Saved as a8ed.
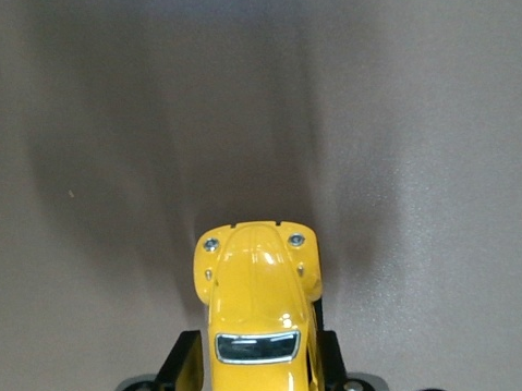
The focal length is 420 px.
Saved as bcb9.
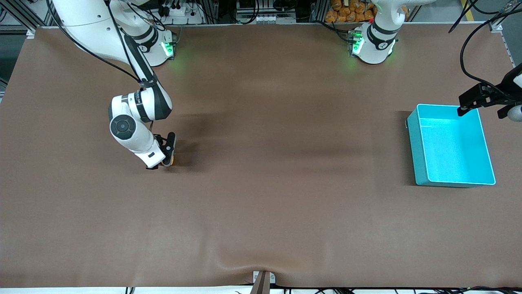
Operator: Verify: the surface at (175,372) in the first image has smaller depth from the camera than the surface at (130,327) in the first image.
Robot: yep
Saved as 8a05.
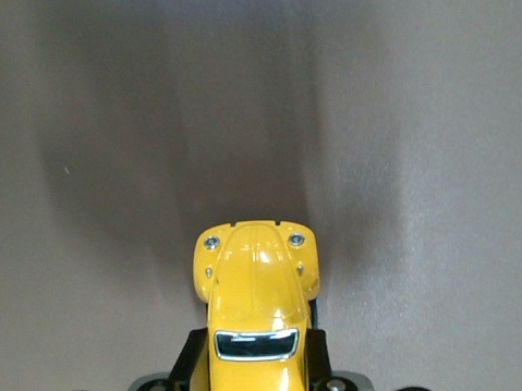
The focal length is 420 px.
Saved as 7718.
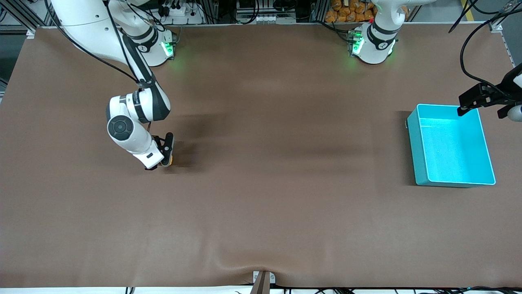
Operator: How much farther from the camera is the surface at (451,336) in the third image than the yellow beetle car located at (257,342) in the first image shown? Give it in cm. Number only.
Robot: 3.3
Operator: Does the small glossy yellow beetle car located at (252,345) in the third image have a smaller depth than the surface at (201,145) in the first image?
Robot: yep
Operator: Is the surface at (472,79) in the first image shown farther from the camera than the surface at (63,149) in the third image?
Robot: nope
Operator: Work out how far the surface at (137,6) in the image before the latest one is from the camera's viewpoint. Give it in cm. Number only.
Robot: 15.4
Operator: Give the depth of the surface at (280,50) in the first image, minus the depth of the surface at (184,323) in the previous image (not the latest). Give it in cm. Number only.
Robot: -3.1
